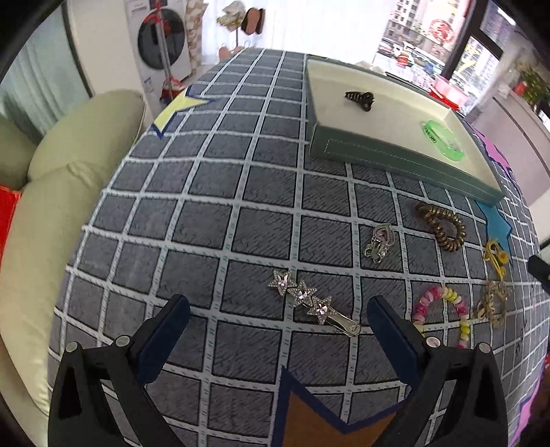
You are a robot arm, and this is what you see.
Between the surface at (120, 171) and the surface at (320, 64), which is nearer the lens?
The surface at (120, 171).
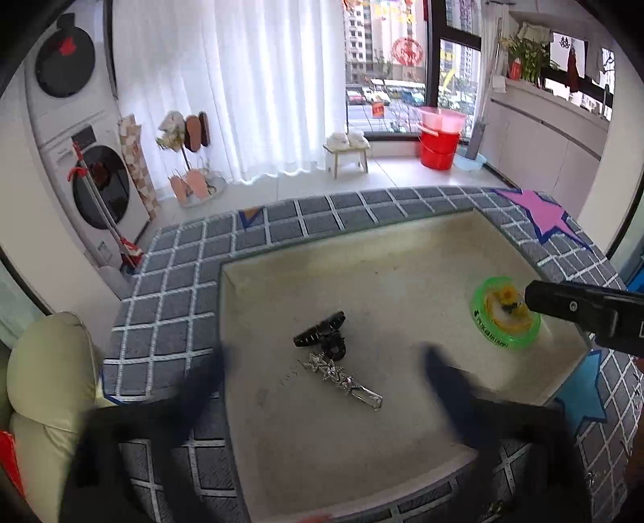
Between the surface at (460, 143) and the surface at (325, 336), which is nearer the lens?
The surface at (325, 336).
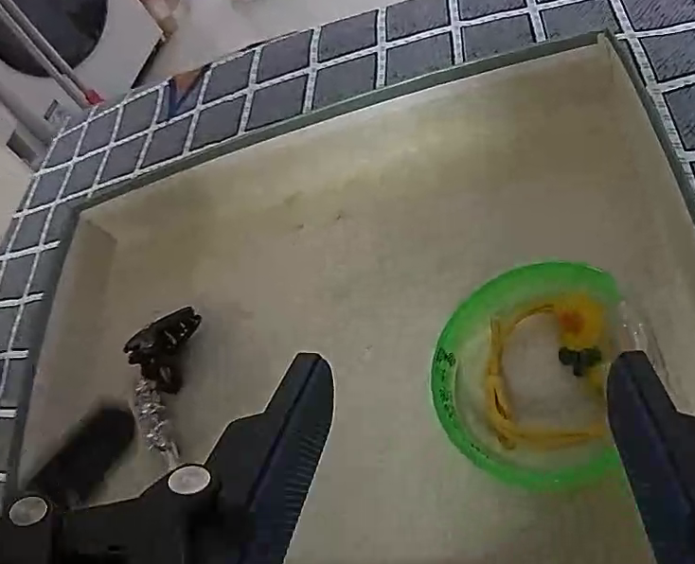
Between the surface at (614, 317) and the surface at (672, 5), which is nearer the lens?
The surface at (614, 317).
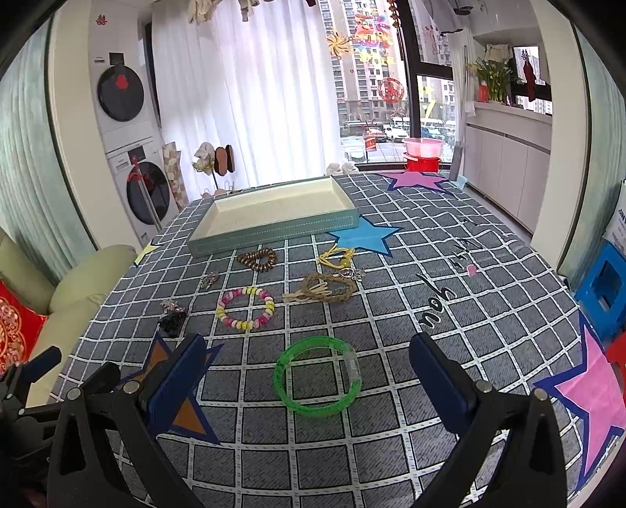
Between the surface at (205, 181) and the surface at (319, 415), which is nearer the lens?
The surface at (319, 415).
